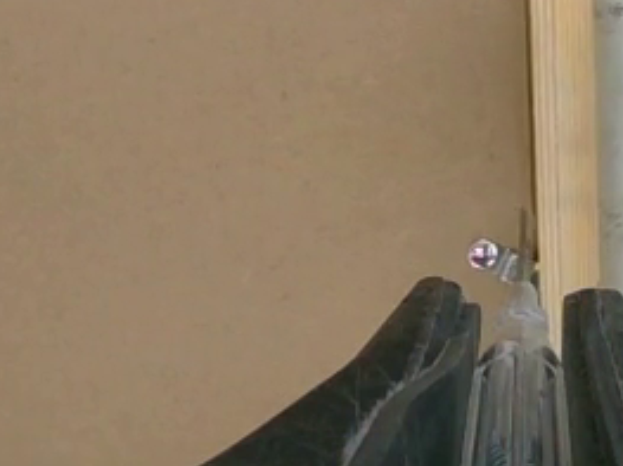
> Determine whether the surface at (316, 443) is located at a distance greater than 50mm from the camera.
Yes.
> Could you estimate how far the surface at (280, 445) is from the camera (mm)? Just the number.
86
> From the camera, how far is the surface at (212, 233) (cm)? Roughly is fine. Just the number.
28
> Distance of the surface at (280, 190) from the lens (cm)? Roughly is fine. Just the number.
27
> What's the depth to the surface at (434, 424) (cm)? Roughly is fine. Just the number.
10
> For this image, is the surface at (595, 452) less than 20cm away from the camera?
Yes.
